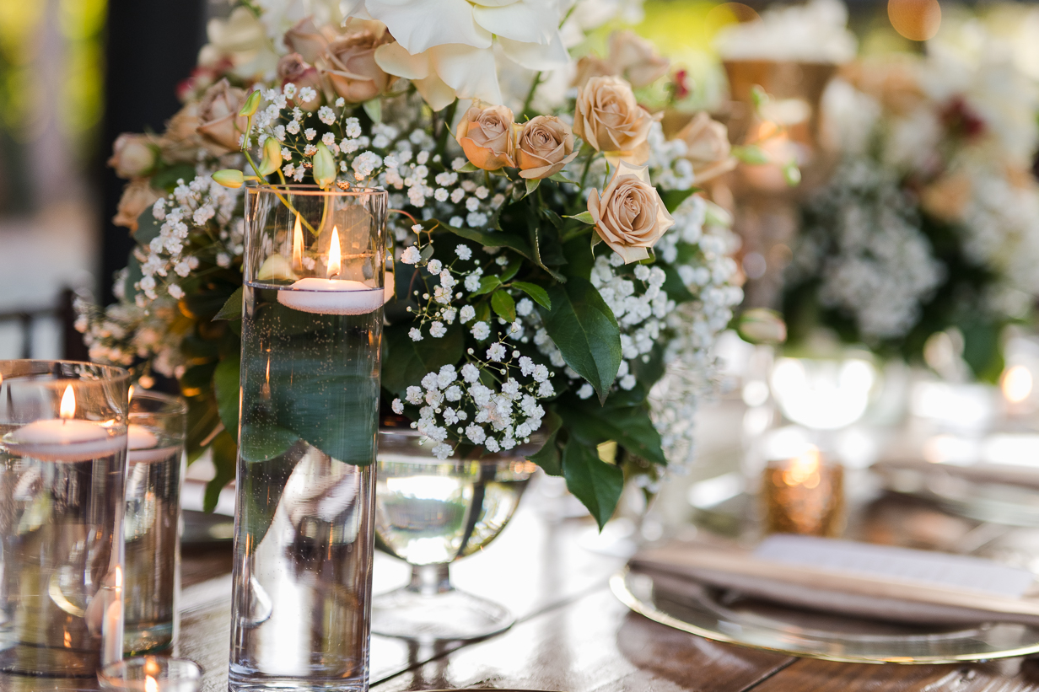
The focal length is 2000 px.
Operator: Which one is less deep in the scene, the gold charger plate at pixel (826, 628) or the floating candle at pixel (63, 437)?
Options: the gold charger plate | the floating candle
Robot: the floating candle
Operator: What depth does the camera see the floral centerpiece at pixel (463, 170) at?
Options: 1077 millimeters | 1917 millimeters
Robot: 1077 millimeters
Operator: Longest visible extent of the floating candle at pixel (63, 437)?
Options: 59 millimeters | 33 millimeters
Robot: 59 millimeters
